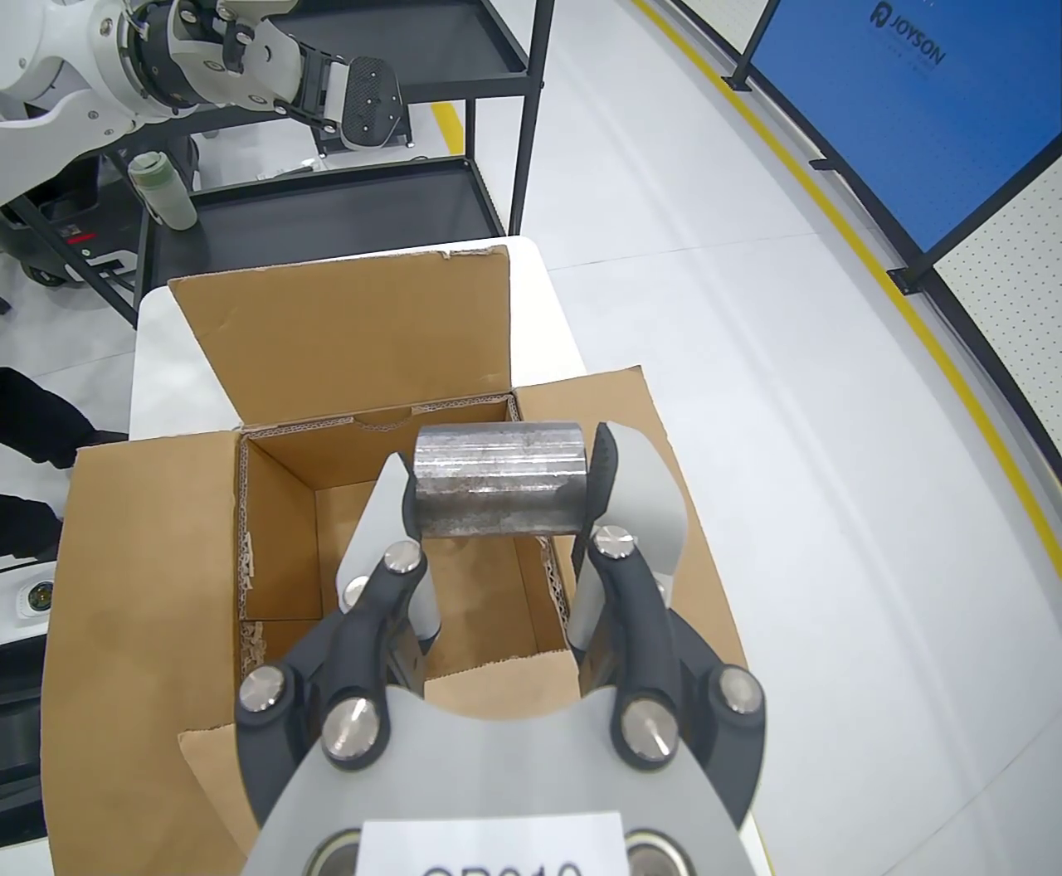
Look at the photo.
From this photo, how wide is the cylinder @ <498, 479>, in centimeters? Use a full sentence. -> The width of the cylinder @ <498, 479> is 3.3 centimeters.
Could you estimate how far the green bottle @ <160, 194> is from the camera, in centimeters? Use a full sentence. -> In this image, the depth of the green bottle @ <160, 194> is roughly 75.7 centimeters.
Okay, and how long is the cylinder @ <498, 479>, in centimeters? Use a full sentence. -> Measured along its longest side, the cylinder @ <498, 479> is about 4.8 centimeters.
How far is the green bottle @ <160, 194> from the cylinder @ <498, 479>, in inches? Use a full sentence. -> Taking depth into account, the green bottle @ <160, 194> and the cylinder @ <498, 479> are 43.5 inches apart.
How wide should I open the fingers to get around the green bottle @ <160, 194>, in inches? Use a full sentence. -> The breadth of the green bottle @ <160, 194> is about 3.6 inches.
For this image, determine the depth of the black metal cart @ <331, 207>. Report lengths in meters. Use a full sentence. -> The black metal cart @ <331, 207> sits 0.887 meters from the camera.
